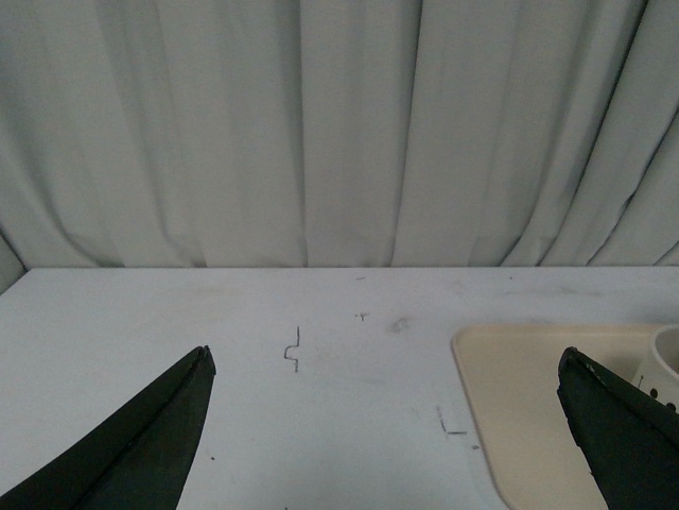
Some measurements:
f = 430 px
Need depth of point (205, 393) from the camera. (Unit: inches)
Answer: Looks like 3.8 in.
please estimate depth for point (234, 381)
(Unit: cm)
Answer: About 42.8 cm from the camera.
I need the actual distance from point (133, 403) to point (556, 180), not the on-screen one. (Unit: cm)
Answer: Around 55.8 cm.
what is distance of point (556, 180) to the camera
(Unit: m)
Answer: The depth is 0.525 m.
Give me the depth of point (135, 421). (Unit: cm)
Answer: Its depth is about 7.3 cm.
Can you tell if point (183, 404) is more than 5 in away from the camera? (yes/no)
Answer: No
